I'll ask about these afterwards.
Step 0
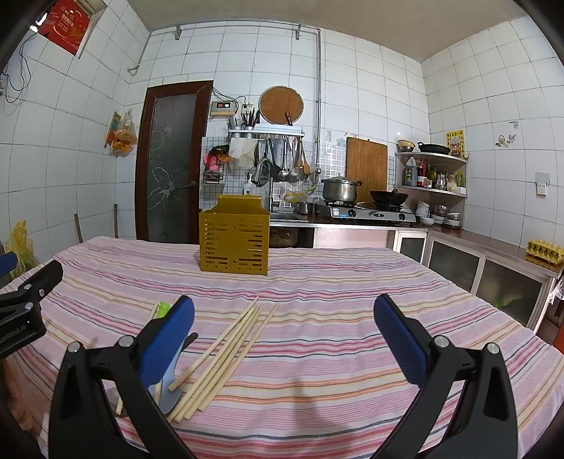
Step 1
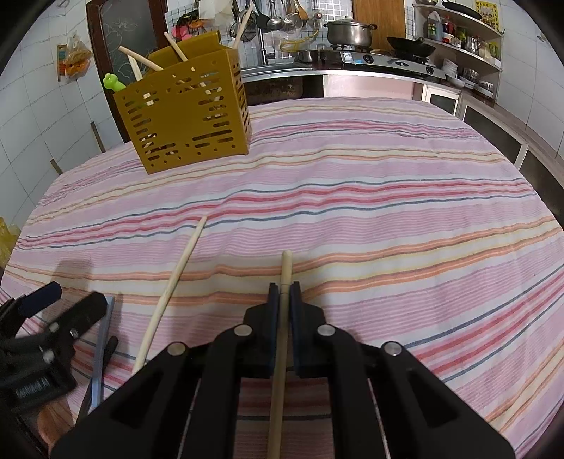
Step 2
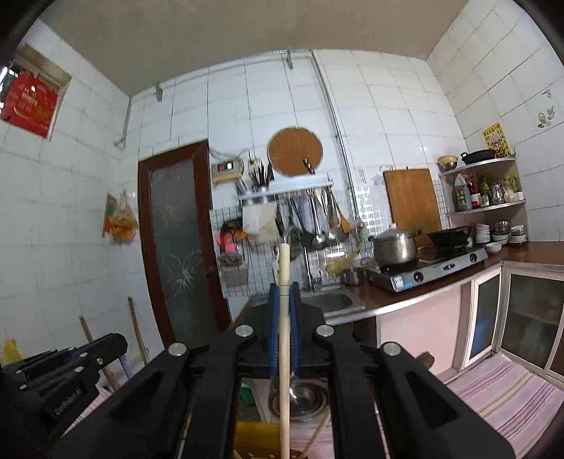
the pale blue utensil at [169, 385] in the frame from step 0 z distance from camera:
0.15 m.
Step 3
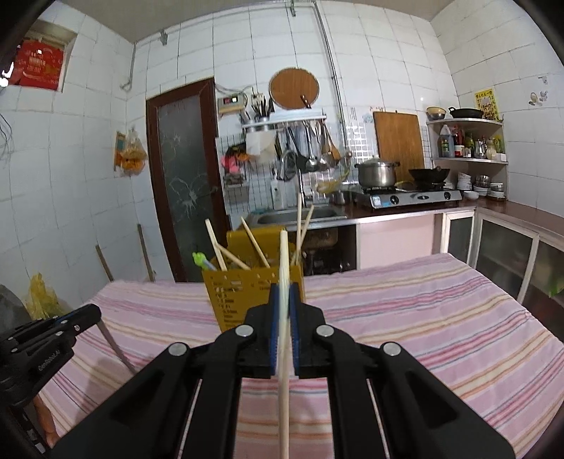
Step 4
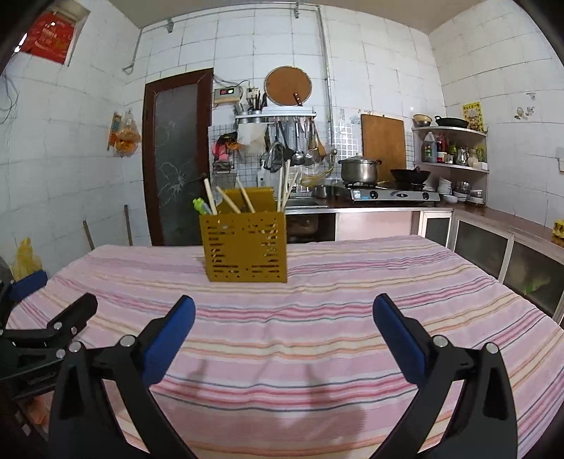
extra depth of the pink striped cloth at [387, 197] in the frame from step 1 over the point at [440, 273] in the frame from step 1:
0.05 m.
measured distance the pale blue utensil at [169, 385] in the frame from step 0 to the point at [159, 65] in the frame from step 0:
2.36 m.
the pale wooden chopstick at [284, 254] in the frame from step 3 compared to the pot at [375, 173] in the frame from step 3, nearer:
The pale wooden chopstick.
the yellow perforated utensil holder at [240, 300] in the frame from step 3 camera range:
0.32 m.
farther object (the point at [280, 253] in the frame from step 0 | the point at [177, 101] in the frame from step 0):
The point at [177, 101] in the frame from step 0.
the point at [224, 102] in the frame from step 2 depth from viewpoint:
1.45 m.
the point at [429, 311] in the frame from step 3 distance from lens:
0.30 m.
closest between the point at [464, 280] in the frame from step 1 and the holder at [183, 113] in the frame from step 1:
The point at [464, 280] in the frame from step 1.
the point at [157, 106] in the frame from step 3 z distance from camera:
1.40 m.
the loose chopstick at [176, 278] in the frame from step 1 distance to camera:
0.14 m.
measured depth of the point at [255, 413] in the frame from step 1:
0.08 m.
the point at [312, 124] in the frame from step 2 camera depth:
1.41 m.
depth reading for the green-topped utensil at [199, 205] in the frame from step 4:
0.36 m.
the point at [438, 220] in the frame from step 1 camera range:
0.15 m.
